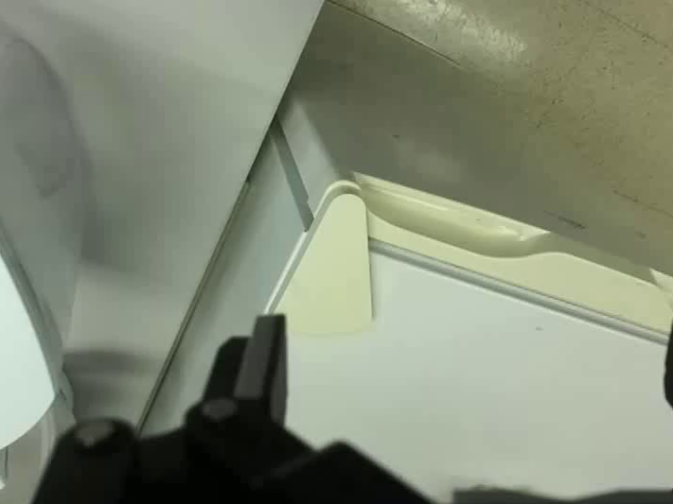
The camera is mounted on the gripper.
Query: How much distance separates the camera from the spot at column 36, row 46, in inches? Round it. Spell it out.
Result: twenty inches
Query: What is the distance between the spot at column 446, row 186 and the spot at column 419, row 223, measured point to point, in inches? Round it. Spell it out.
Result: two inches
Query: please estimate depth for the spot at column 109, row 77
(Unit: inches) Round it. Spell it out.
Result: twenty-one inches
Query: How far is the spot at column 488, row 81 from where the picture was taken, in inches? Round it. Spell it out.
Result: fifty-one inches
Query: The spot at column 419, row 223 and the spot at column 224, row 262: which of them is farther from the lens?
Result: the spot at column 224, row 262
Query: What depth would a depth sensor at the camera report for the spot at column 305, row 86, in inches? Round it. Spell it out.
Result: twenty-five inches
